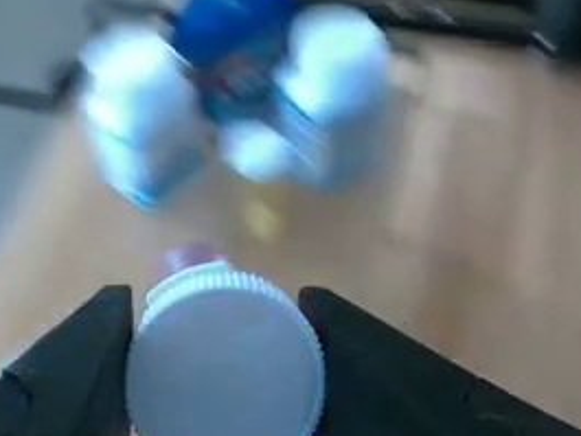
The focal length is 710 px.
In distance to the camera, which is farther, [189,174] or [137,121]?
[189,174]

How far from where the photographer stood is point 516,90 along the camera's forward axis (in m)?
0.64

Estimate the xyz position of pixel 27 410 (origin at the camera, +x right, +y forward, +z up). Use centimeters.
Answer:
(-2.5, 6.4, -1.8)

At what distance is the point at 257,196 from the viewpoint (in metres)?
0.39

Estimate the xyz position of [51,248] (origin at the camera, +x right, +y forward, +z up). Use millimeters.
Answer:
(-127, 364, -17)

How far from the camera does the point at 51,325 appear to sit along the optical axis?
33.8 centimetres

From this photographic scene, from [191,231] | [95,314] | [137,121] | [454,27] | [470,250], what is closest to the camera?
[95,314]

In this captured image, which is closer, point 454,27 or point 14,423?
point 14,423

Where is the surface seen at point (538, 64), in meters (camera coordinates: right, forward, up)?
(0.211, 0.661, 0.134)

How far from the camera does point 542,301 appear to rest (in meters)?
0.53

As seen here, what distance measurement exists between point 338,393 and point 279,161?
252 mm

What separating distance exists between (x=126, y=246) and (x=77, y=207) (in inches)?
1.59

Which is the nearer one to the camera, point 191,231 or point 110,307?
point 110,307

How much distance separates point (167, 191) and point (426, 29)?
0.39m

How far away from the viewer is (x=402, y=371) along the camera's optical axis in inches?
3.17

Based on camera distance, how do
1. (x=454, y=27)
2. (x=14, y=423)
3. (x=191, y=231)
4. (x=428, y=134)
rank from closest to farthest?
(x=14, y=423) < (x=191, y=231) < (x=428, y=134) < (x=454, y=27)

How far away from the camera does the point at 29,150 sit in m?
1.68

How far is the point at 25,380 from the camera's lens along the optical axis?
0.230 feet

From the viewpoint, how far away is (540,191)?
580 millimetres

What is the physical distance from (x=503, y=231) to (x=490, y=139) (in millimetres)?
91

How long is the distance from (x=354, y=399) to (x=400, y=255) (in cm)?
46.5

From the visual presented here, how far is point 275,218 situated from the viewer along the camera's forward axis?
14.83 inches

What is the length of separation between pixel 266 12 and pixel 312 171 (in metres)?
0.09
